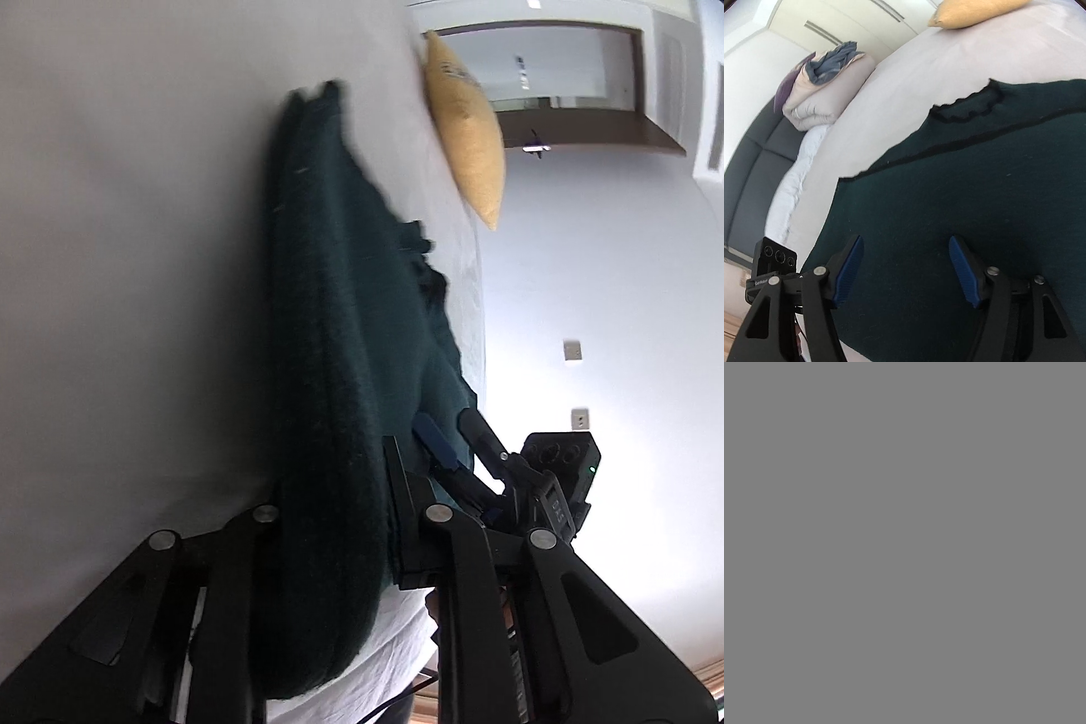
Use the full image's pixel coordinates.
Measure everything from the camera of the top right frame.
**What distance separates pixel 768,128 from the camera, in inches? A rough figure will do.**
42 inches

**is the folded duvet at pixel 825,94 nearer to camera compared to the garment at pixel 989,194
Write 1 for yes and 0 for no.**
0

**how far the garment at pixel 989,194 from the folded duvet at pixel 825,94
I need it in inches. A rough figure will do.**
43 inches

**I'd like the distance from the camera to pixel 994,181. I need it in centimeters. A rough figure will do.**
12 centimeters

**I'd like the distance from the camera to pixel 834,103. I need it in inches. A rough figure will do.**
36 inches

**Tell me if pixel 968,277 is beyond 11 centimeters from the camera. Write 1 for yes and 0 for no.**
0

